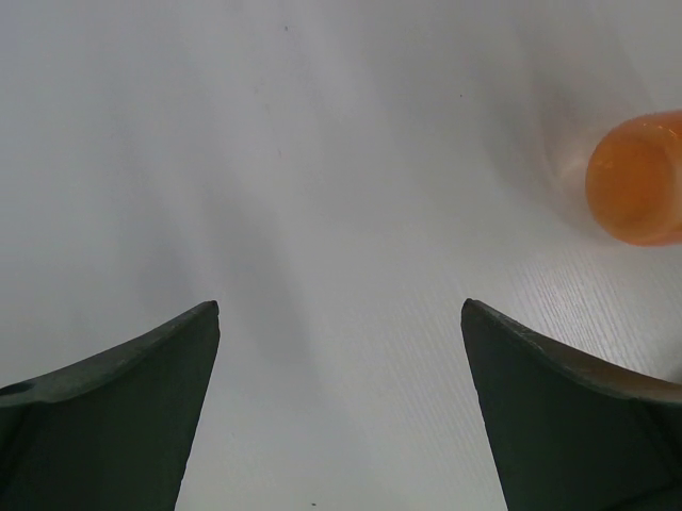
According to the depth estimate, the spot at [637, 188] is 24.0 cm from the camera.
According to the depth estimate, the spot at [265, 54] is 31.8 cm from the camera.
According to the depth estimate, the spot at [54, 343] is 32.3 cm from the camera.
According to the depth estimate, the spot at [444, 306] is 29.3 cm from the camera.
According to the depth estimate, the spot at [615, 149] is 25.7 cm from the camera.
